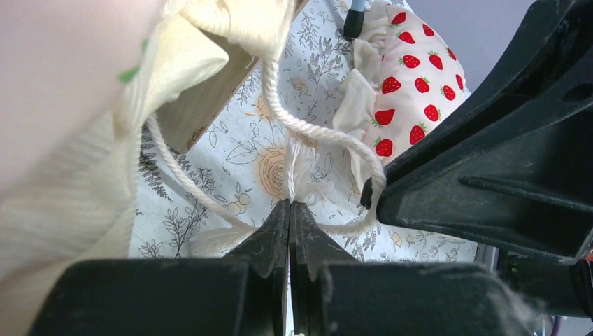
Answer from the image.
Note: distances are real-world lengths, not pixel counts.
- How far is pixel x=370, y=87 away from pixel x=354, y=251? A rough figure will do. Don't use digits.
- One hundred forty-eight millimetres.
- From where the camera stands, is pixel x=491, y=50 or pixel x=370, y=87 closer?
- Pixel x=370, y=87.
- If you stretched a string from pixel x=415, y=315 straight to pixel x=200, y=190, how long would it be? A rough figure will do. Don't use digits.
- One hundred sixty-six millimetres.
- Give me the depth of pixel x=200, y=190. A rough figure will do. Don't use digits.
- One hundred eighty millimetres.
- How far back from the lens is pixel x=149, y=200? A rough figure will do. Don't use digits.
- One hundred seventy-one millimetres.
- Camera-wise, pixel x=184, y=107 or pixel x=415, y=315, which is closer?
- Pixel x=415, y=315.
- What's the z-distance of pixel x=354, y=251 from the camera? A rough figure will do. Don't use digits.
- Two hundred forty-five millimetres.
